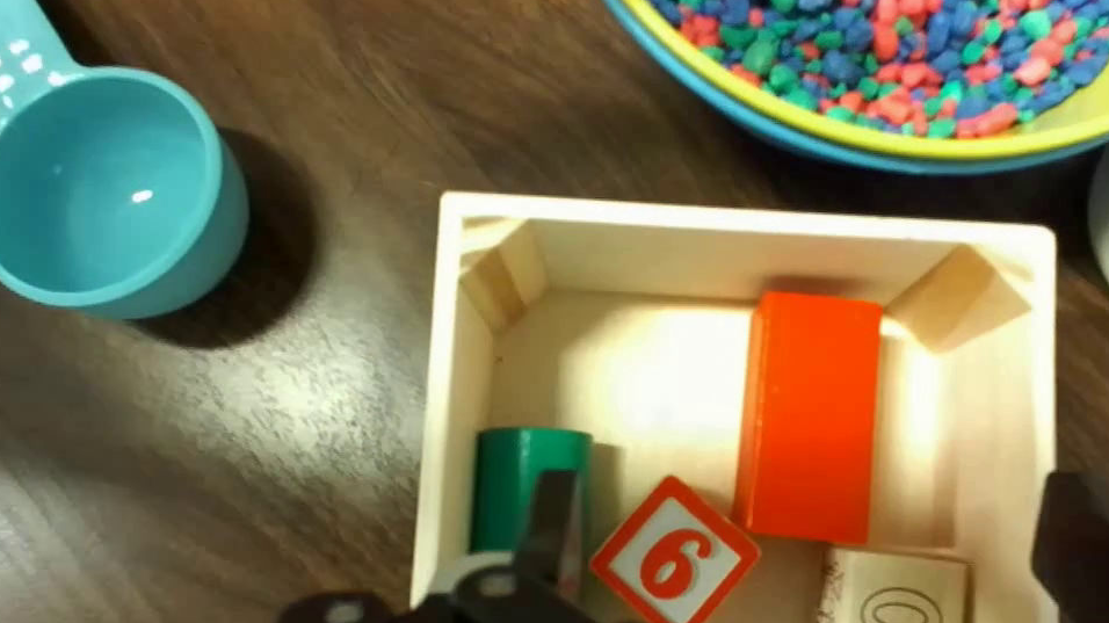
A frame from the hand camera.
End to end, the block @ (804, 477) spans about 5.9 centimetres.
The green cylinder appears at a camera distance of 20.1 centimetres.
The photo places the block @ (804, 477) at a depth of 20.5 centimetres.
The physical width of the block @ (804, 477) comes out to 3.2 centimetres.
